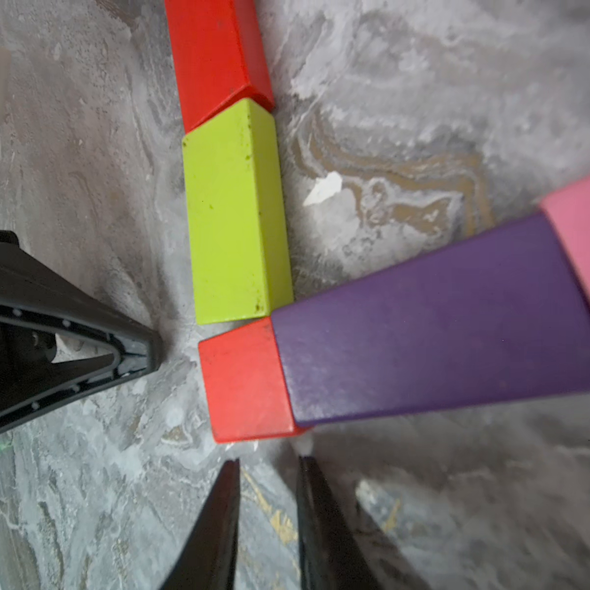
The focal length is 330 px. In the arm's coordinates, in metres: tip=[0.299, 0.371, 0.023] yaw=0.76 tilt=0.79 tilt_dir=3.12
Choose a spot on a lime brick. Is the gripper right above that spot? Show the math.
Lime brick: pixel (235, 214)
Where the gripper would land: (289, 468)
Offset right in the image: about -0.008 m
Offset up in the image: about 0.071 m
Image right, in the arm's axes = (cos(yaw), sin(yaw)) = (cos(0.76), sin(0.76)) = (0.725, 0.689)
Image up, in the arm's axes = (-sin(yaw), cos(yaw)) = (-0.689, 0.725)
Move = offset right * image right + offset up * image up = -0.008 * (0.725, 0.689) + 0.071 * (-0.689, 0.725) = (-0.055, 0.046) m
Goal = tip + move = (0.299, 0.371) + (-0.055, 0.046) = (0.244, 0.417) m
Length of the move = sqrt((-0.055)^2 + 0.046^2) = 0.072 m
Lined up (within 0.02 m)? 0.072 >= 0.02, so no
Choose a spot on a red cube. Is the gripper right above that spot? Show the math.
Red cube: pixel (246, 380)
Where the gripper would land: (289, 468)
Offset right in the image: about -0.005 m
Offset up in the image: about 0.027 m
Image right, in the arm's axes = (cos(yaw), sin(yaw)) = (cos(0.76), sin(0.76)) = (0.725, 0.689)
Image up, in the arm's axes = (-sin(yaw), cos(yaw)) = (-0.689, 0.725)
Move = offset right * image right + offset up * image up = -0.005 * (0.725, 0.689) + 0.027 * (-0.689, 0.725) = (-0.022, 0.016) m
Goal = tip + move = (0.299, 0.371) + (-0.022, 0.016) = (0.277, 0.387) m
Length of the move = sqrt((-0.022)^2 + 0.016^2) = 0.027 m
Lined up (within 0.02 m)? 0.027 >= 0.02, so no
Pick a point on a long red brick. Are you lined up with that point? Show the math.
Long red brick: pixel (215, 57)
Where the gripper would land: (289, 468)
Offset right in the image: about -0.016 m
Offset up in the image: about 0.119 m
Image right, in the arm's axes = (cos(yaw), sin(yaw)) = (cos(0.76), sin(0.76)) = (0.725, 0.689)
Image up, in the arm's axes = (-sin(yaw), cos(yaw)) = (-0.689, 0.725)
Move = offset right * image right + offset up * image up = -0.016 * (0.725, 0.689) + 0.119 * (-0.689, 0.725) = (-0.094, 0.075) m
Goal = tip + move = (0.299, 0.371) + (-0.094, 0.075) = (0.205, 0.446) m
Length of the move = sqrt((-0.094)^2 + 0.075^2) = 0.120 m
Lined up (within 0.02 m)? 0.120 >= 0.02, so no
